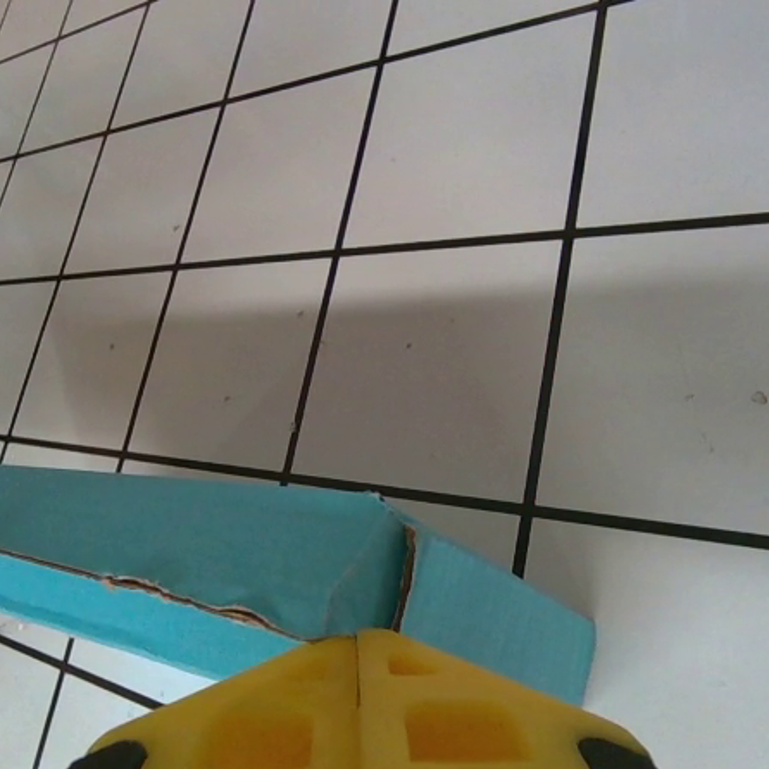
Query: What's the approach distance from the fingertips to the box @ x=138, y=537?
[1] 2 cm [2] 3 cm
Result: [2]
Query: How far must the arm move sideways so the gripper is aligned with the box @ x=138, y=537?
[1] right: 4 cm [2] left: 4 cm
Result: [2]
